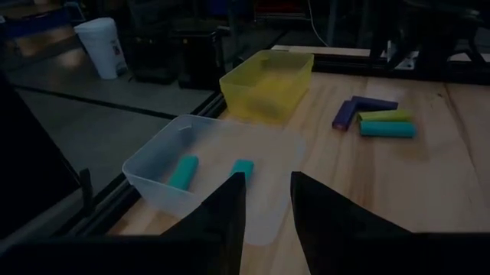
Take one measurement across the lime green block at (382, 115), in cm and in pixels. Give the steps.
Actual size ≈ 7.9 cm
Edge pixels: (359, 115), (411, 115)
Size in pixels = 411 - 359 = 52 px
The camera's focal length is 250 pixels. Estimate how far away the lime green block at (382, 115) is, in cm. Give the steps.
Depth = focal length · actual size / size in pixels = 250 · 7.9 / 52 = 38.0 cm
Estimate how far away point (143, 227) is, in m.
0.291
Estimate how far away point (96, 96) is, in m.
2.665
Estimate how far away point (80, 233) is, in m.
0.272
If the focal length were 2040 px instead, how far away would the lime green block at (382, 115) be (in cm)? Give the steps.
Depth = focal length · actual size / size in pixels = 2040 · 7.9 / 52 = 309.9 cm
